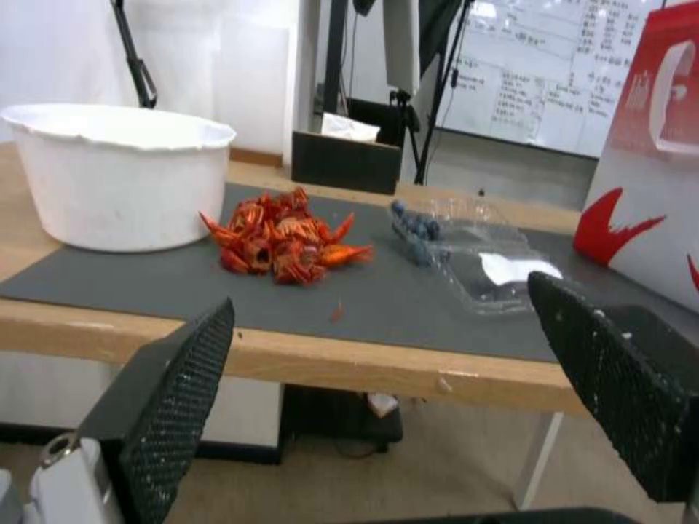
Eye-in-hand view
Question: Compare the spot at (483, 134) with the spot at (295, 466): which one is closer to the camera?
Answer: spot at (295, 466)

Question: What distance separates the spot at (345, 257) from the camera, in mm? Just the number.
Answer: 414

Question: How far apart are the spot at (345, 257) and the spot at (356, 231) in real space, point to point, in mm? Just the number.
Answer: 133

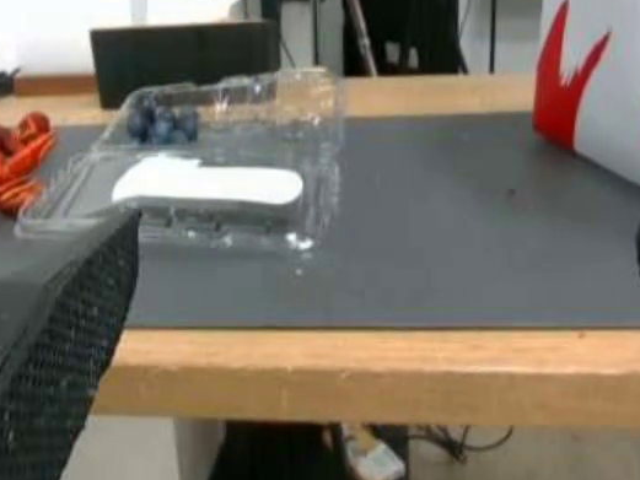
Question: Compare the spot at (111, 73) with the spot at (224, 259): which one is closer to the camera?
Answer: spot at (224, 259)

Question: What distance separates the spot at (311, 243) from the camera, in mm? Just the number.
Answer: 371

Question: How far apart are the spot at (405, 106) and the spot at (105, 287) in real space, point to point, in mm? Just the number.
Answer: 625

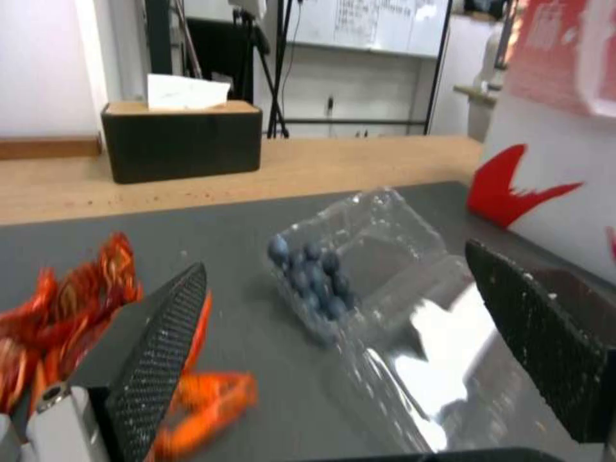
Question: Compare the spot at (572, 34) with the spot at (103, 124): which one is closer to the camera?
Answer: spot at (572, 34)

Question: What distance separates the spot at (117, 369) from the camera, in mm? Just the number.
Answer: 71

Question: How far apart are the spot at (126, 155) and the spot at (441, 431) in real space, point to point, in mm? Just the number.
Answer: 475

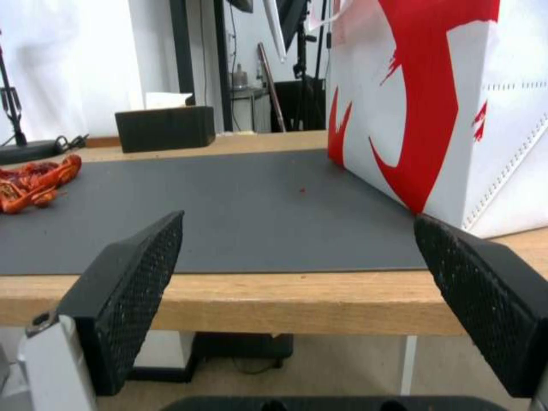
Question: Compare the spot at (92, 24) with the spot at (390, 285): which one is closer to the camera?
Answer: spot at (390, 285)

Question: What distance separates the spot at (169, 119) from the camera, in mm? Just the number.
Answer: 691

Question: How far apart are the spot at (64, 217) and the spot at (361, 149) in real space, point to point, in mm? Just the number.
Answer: 391

